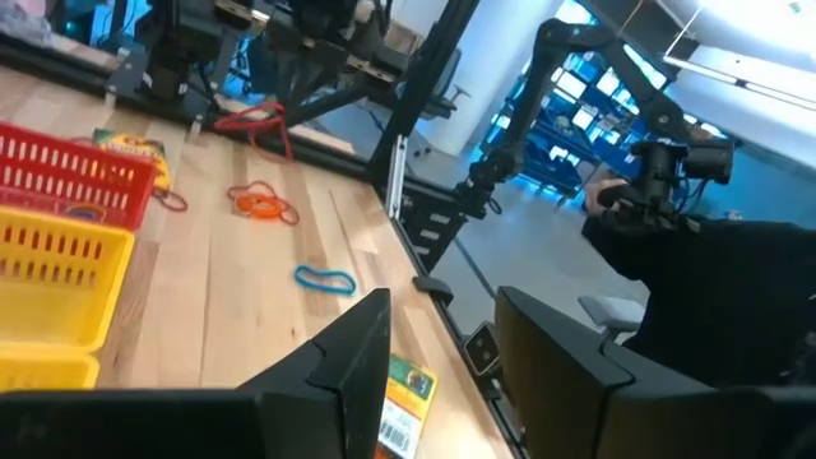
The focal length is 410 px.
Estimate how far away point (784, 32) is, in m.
3.739
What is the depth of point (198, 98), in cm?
63.9
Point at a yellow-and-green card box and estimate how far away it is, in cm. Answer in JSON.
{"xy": [412, 380], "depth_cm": 38.9}
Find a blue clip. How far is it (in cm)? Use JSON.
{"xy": [304, 269], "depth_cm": 46.5}
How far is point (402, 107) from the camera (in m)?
0.710
